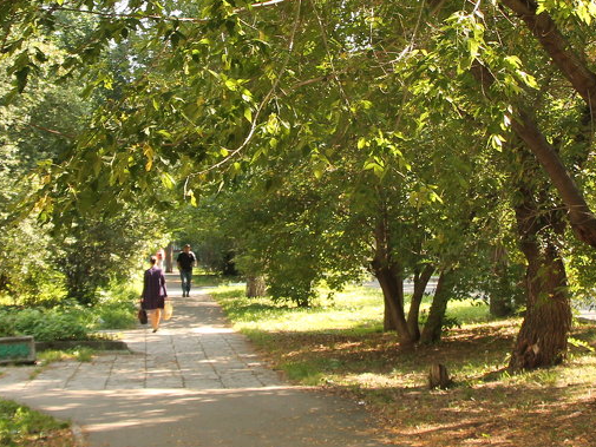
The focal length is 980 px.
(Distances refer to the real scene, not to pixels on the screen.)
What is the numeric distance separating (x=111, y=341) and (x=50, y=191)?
1225 centimetres

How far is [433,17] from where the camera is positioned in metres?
8.28

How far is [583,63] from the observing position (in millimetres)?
9652

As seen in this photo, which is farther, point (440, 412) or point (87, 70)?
point (440, 412)

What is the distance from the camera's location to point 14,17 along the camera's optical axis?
7403mm

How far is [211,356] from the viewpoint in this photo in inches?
693

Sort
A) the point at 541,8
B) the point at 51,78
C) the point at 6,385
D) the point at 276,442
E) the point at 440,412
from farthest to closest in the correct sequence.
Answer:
the point at 51,78
the point at 6,385
the point at 440,412
the point at 276,442
the point at 541,8

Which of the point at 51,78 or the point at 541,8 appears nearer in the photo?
the point at 541,8

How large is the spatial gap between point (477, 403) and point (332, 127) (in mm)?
5592

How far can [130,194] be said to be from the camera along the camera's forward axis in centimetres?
616

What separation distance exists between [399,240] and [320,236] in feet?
4.65

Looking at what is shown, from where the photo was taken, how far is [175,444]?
9.71 m

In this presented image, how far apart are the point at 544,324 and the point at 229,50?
9.31 meters

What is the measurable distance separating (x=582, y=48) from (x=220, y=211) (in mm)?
9479

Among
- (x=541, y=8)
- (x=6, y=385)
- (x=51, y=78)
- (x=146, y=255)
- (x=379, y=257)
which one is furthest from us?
(x=146, y=255)

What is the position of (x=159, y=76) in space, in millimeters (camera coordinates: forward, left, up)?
(7752, 1111, 1188)

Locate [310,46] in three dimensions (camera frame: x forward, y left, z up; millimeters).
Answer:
(7676, -103, 1411)

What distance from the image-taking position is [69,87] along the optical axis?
26.0 metres

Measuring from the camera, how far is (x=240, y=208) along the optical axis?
1708cm

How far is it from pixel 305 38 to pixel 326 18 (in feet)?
2.04

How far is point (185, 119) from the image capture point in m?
6.63

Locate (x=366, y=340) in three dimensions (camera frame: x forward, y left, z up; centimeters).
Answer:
(1989, -137, -231)

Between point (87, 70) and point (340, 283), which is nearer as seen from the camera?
point (87, 70)
